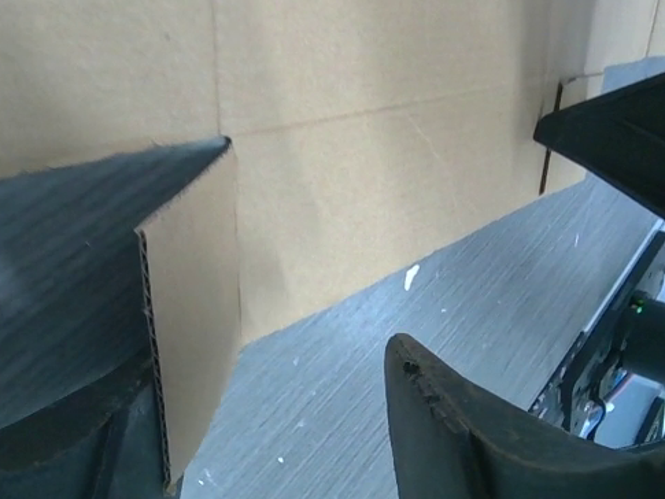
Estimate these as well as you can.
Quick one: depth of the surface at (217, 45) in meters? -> Approximately 0.13 m.
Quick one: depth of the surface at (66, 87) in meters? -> Approximately 0.11 m.
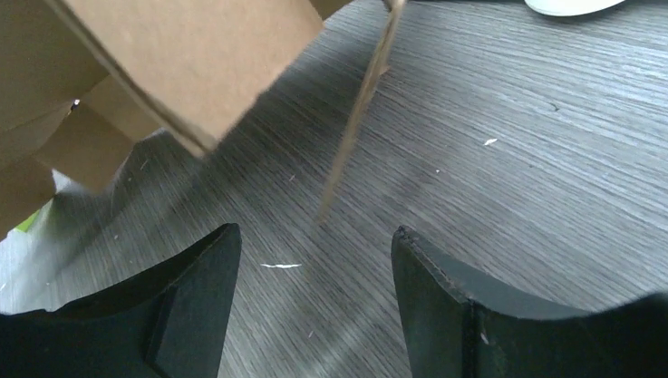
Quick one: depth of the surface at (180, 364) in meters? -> Approximately 0.09 m.
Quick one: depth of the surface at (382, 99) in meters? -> Approximately 0.24 m.
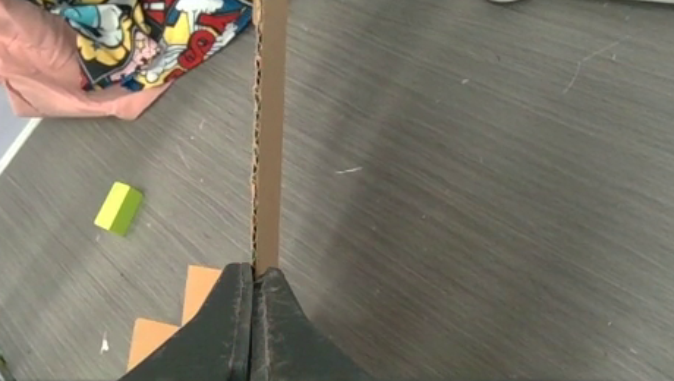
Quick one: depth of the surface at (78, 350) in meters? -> Approximately 0.61 m.
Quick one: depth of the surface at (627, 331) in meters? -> Approximately 0.43 m.
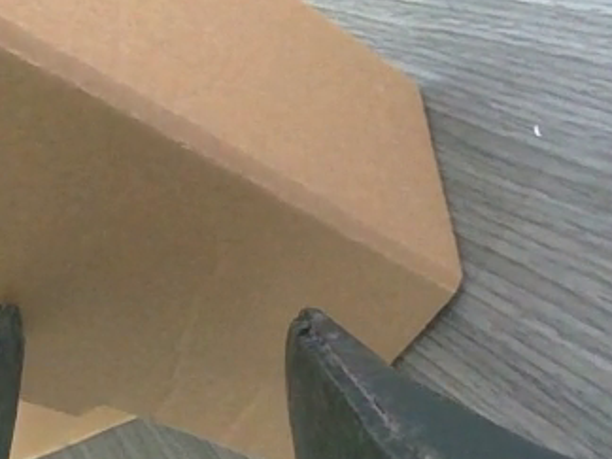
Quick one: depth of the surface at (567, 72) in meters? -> Approximately 0.20 m.
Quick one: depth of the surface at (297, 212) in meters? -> Approximately 0.15 m.
